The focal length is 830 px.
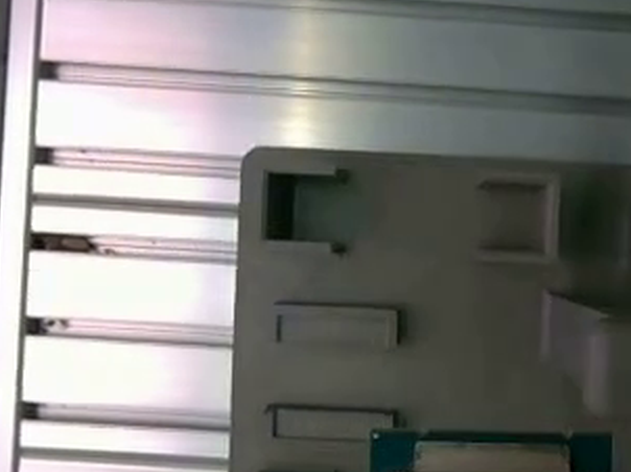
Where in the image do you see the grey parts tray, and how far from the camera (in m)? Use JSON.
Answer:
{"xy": [441, 278], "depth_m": 0.374}

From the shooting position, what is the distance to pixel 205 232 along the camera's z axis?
1.296 feet

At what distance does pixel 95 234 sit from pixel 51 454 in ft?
0.34

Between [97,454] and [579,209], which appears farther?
[97,454]

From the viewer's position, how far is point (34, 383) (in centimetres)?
40.5

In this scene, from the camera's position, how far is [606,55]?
1.214 feet

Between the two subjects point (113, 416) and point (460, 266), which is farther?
point (113, 416)

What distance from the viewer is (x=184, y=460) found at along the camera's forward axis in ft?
1.30

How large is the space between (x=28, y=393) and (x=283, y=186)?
0.16 metres

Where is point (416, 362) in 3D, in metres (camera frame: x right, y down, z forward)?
(0.047, 0.058, 0.375)

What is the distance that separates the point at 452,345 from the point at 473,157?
0.09m

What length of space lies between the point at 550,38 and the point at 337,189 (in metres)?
0.12

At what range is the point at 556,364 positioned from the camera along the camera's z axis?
0.35 meters

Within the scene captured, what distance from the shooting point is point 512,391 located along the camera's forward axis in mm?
370

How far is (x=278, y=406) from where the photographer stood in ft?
1.24

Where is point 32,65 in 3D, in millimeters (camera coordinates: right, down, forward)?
(-129, -78, 404)

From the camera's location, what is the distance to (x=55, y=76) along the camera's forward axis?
406 mm
